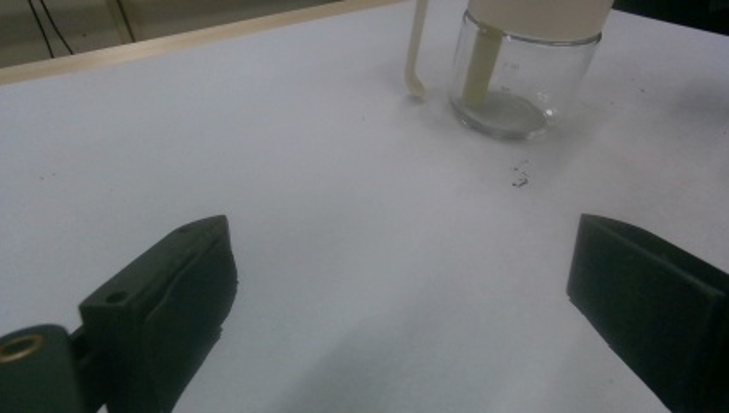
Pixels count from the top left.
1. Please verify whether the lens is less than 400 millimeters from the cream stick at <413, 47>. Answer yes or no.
yes
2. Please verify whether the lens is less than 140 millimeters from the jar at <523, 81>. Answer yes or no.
no
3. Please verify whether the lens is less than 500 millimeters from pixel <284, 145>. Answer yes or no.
yes
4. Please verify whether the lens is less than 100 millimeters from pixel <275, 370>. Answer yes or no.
no
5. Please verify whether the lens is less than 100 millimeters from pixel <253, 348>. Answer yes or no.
no
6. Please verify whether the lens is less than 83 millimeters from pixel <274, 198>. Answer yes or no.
no
